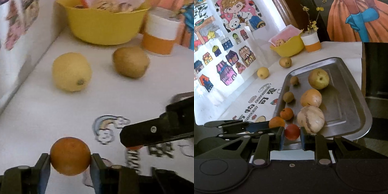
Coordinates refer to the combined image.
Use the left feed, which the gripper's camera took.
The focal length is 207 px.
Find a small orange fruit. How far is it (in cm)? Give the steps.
Pixel: (70, 159)
Edge pixels: (69, 136), (71, 175)
Size in the image = sqrt((71 - 69)**2 + (175 - 136)**2) = 39 px
Actual size ~ 3.0 cm
Depth = focal length * actual size / size in the image = 207 * 3.0 / 39 = 15.9 cm
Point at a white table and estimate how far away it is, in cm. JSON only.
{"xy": [24, 127], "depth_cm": 24.0}
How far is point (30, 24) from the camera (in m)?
0.28
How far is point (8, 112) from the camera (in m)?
0.26
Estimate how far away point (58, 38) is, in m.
0.47
